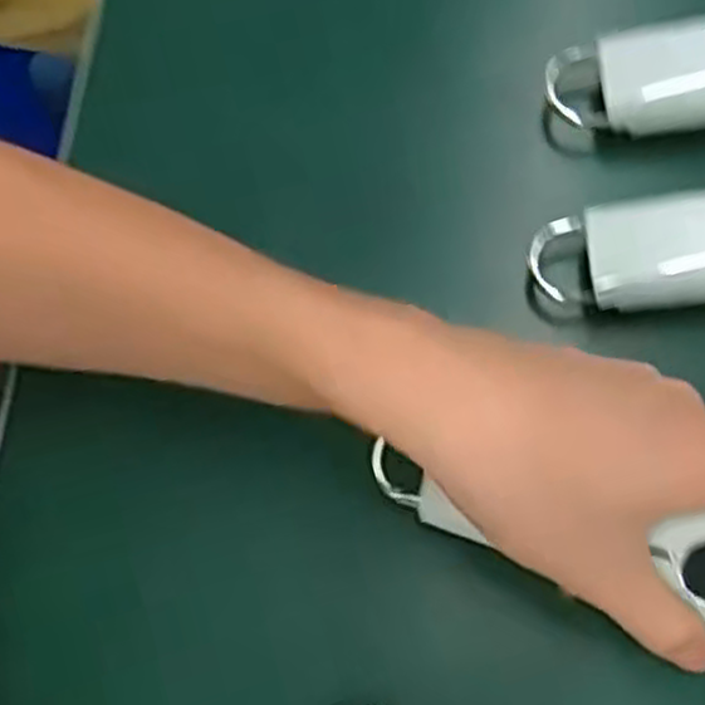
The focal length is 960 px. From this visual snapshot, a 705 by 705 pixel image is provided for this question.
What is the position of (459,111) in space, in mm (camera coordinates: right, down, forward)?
(97, -209, 844)

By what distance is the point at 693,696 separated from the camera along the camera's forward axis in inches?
15.16

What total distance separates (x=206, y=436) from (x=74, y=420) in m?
0.051

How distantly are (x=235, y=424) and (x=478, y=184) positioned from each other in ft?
1.790

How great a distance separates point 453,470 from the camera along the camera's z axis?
26.2 centimetres

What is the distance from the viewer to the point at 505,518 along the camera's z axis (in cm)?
26.7

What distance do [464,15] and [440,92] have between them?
0.070m

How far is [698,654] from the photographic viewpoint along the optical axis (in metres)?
0.290

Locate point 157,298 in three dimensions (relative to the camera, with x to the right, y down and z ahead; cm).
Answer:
(-5.5, -1.5, 29.2)

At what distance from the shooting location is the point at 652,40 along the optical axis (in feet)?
1.244

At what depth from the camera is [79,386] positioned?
0.400m

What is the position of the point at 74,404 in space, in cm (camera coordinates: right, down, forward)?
(-10.6, 2.1, 39.8)

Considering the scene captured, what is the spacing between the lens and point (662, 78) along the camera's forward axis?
384mm

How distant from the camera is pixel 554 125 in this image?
1.363ft

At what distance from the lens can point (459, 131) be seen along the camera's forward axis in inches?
33.69
